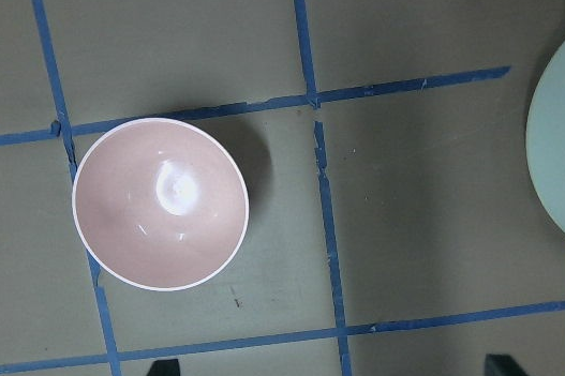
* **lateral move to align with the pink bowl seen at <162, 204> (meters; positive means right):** -0.136
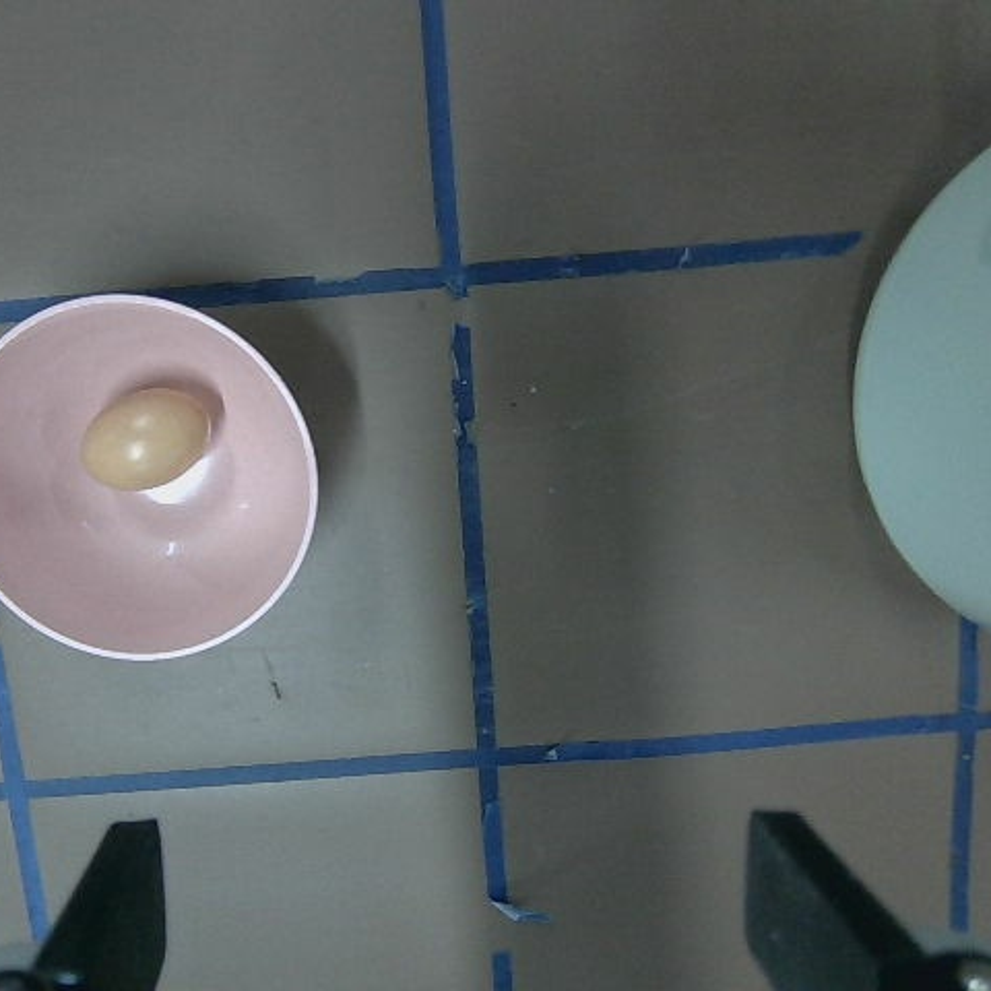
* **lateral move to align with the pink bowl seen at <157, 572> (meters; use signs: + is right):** -0.109
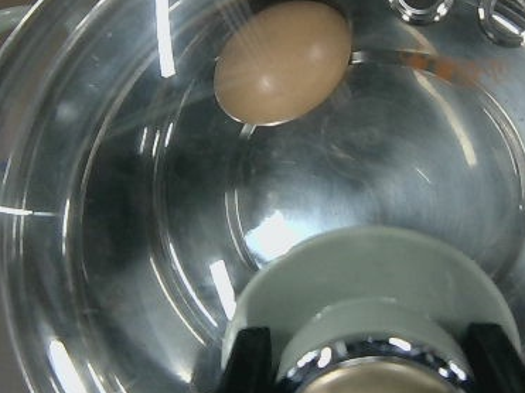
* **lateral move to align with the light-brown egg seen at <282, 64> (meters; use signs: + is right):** -0.026
